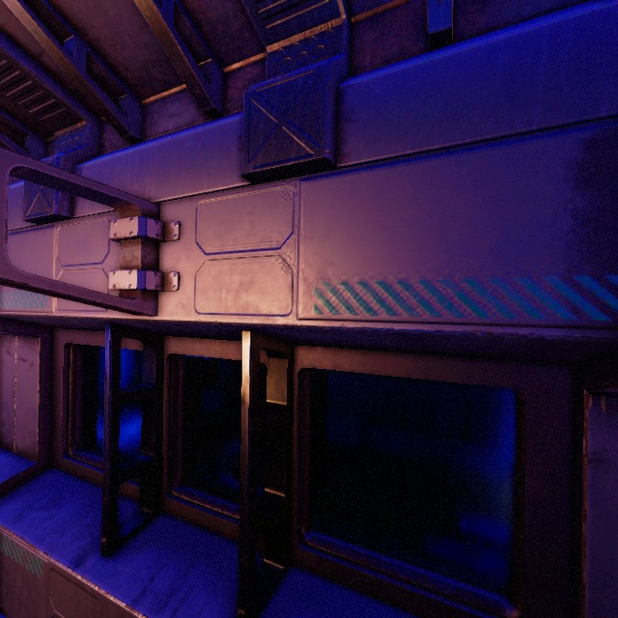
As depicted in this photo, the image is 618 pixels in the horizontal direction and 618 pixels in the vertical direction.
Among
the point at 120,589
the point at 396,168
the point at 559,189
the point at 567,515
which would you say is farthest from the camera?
the point at 120,589

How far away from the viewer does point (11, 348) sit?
10.6ft

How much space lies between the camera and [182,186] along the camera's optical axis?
5.34ft

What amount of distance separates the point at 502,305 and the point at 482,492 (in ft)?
4.02

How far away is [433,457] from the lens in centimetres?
177

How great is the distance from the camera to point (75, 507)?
257cm

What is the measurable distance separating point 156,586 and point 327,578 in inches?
41.6

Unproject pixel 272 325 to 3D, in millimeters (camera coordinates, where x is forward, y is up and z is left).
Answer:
(1413, -77, 166)

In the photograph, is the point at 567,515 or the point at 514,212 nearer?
the point at 514,212

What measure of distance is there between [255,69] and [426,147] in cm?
112

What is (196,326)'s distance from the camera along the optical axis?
174 centimetres

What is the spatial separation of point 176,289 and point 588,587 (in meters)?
2.25

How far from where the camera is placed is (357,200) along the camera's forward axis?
4.08ft

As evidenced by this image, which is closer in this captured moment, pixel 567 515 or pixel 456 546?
pixel 567 515

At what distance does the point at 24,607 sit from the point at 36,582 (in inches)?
11.4

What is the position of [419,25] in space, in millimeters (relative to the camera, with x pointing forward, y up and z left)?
(1295, 1188, -463)

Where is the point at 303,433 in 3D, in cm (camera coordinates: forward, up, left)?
(202, -81, 3)

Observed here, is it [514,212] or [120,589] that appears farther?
[120,589]

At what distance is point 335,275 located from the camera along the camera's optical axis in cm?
128

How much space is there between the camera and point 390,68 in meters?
1.19

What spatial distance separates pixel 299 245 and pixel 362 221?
29 cm

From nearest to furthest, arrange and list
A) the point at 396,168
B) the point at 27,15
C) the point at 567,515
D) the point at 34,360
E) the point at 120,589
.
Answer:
the point at 396,168, the point at 567,515, the point at 27,15, the point at 120,589, the point at 34,360

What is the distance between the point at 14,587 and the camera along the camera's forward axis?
2344 millimetres
